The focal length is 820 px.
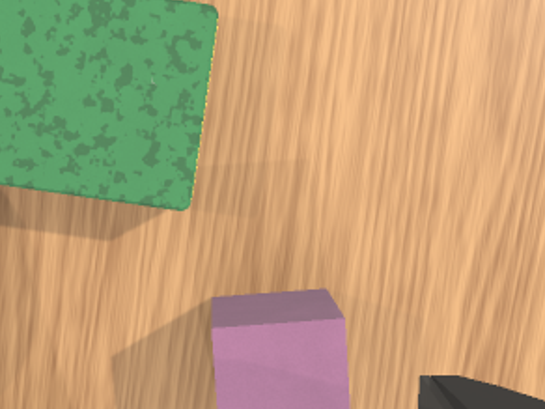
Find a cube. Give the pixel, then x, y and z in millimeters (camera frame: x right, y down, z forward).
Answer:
(280,372), at (2, 51, 252)

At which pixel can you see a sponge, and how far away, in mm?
(43, 84), 246 mm

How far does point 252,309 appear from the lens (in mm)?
269

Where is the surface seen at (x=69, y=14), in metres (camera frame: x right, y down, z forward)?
(-0.061, -0.058, 0.244)

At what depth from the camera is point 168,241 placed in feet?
0.94

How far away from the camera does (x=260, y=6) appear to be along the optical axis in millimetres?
278

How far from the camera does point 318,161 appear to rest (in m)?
0.29

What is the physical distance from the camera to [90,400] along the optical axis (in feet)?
0.95

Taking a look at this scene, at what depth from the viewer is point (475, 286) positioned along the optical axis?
0.970ft

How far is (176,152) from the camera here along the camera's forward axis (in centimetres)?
25.1

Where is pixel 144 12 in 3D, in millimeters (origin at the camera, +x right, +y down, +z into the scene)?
(-39, -58, 245)

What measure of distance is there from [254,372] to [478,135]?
4.52 inches

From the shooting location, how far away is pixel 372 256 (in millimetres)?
292
